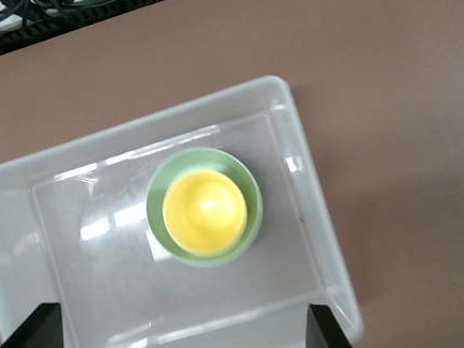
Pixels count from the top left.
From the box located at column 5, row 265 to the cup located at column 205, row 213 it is 21.9 centimeters.
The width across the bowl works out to 11.9 centimeters.
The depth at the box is 43.1 centimeters.
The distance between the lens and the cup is 39.5 centimeters.
